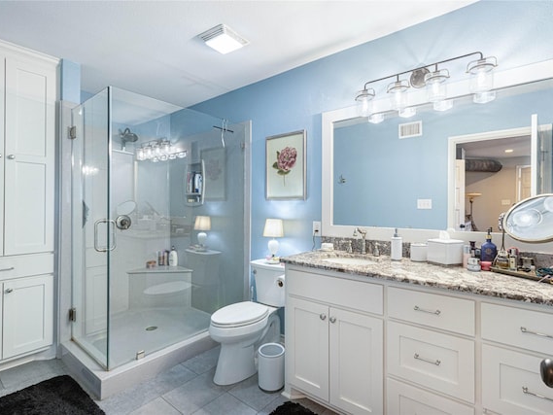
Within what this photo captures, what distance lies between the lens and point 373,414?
4.71 ft

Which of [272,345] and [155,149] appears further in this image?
[155,149]

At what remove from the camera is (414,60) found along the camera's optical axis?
6.12 ft

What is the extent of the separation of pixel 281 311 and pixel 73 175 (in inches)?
84.2

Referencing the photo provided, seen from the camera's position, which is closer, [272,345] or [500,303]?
[500,303]

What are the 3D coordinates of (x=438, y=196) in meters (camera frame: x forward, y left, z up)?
(1.76, -1.03, 0.07)

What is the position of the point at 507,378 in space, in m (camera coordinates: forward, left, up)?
(1.08, -0.91, -0.67)

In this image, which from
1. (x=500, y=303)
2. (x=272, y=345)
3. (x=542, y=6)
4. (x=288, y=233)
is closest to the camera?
(x=500, y=303)

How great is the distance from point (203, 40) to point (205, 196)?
4.54ft

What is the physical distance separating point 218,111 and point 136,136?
3.14ft

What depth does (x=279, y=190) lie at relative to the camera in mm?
2591

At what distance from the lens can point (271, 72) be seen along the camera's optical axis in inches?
102

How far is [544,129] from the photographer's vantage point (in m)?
1.44

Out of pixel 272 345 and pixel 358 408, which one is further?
pixel 272 345

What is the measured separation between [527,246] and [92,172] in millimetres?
2985

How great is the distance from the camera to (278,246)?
254 cm

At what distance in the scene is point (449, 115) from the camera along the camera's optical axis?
5.69 feet

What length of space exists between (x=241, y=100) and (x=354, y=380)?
2594 mm

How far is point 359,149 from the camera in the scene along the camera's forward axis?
212cm

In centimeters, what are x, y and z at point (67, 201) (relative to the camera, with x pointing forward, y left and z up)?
(248, 175, 5)

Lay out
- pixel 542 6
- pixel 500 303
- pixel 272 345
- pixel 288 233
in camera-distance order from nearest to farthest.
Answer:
pixel 500 303
pixel 542 6
pixel 272 345
pixel 288 233

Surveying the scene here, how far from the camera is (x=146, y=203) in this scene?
8.64 feet

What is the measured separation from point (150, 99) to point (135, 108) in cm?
21
